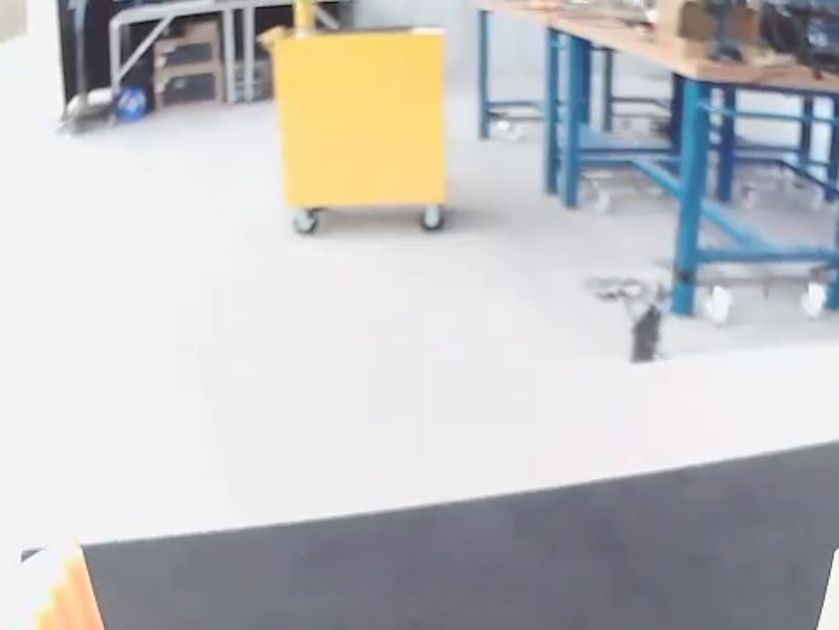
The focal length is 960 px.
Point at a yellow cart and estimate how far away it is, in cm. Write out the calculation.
Position in the image: (358, 94)
Edge pixels: (281, 133), (444, 129)
Apparent span = √((444 − 281)² + (133 − 129)²) = 163 px
Real span ≈ 69.5 cm
Distance = focal length × real span / apparent span = 960 × 69.5 / 163 = 409.3 cm
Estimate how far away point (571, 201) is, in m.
4.55
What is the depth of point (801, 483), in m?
0.93
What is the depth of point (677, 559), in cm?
82.1
